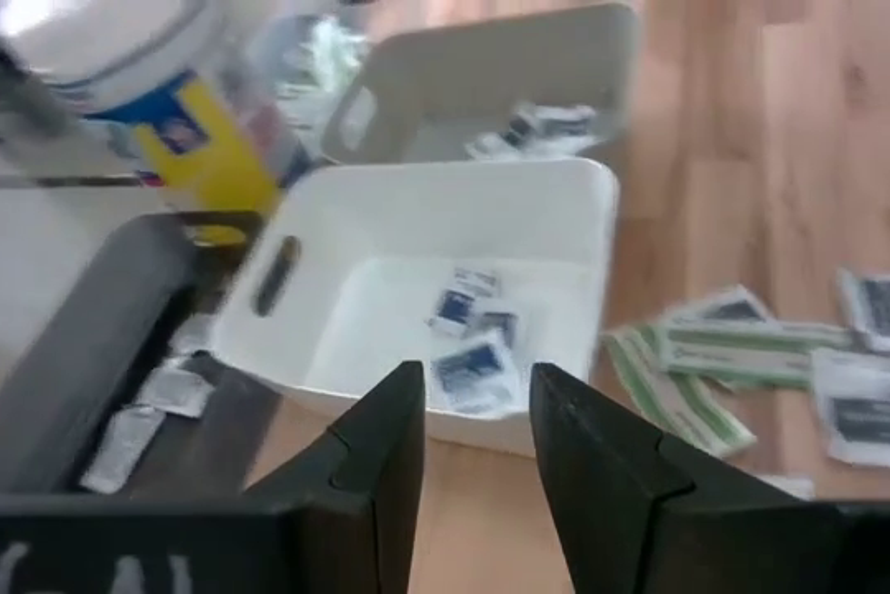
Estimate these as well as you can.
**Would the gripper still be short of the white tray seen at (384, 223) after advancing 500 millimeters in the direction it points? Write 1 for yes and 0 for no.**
0

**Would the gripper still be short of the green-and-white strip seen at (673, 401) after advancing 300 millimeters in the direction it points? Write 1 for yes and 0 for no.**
0

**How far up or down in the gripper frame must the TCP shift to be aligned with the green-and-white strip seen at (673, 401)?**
Move 80 millimeters down.

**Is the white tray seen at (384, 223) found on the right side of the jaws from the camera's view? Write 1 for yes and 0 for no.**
0

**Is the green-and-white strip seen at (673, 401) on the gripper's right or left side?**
Easy: right.

